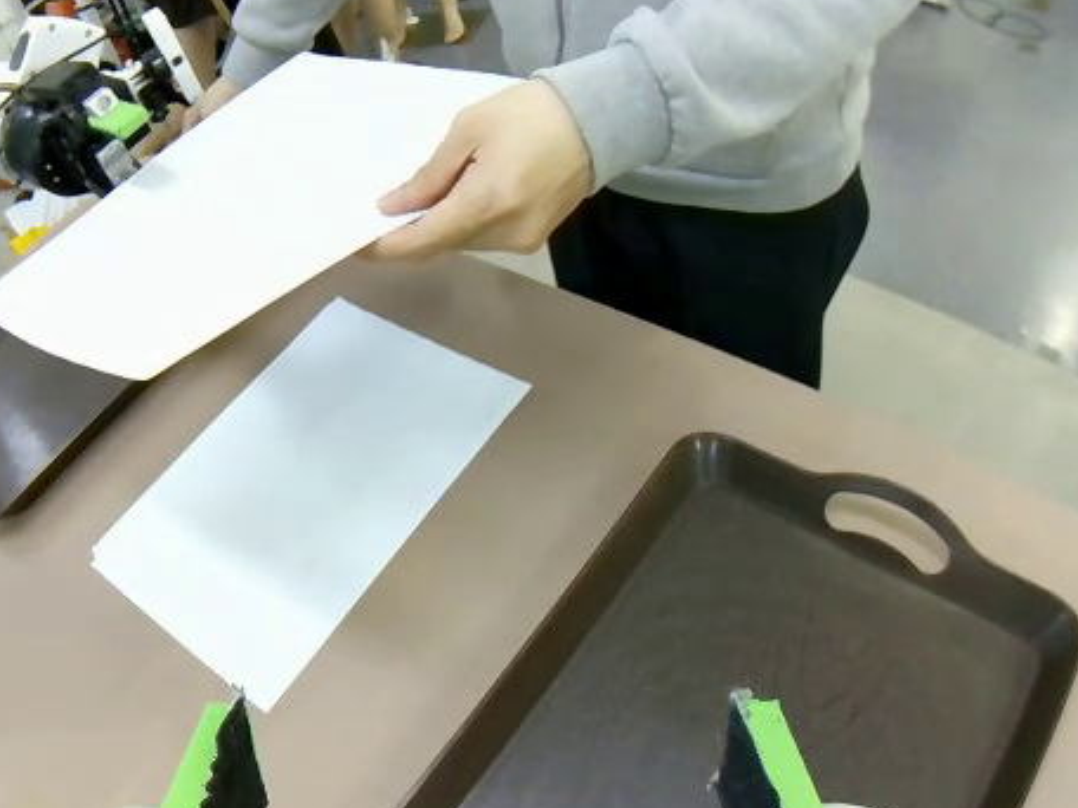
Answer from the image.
the paper at (249, 551) z distance from camera: 23.1 inches
the paper at (249, 551) span: 11.6 inches
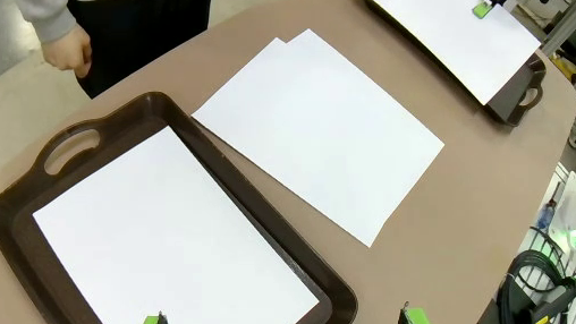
the paper at (146, 236) z distance from camera: 18.3 inches
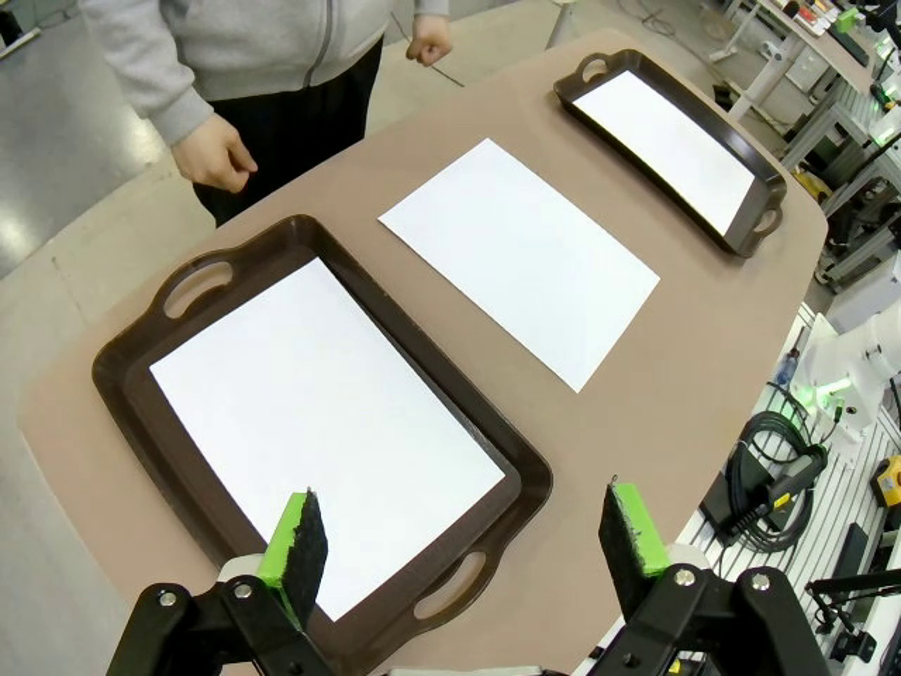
the white sheet at (658, 133) z distance from camera: 28.9 inches
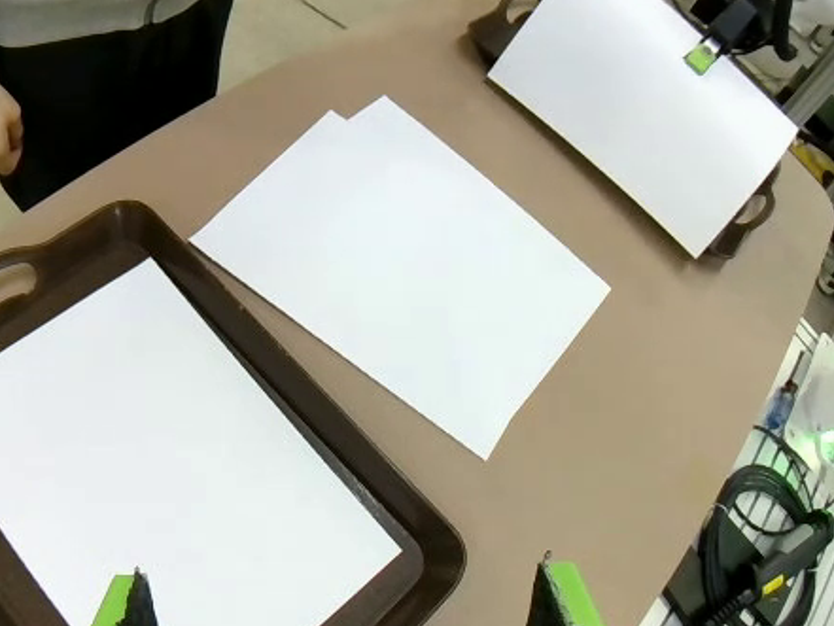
the paper at (114, 441) z distance from camera: 18.3 inches
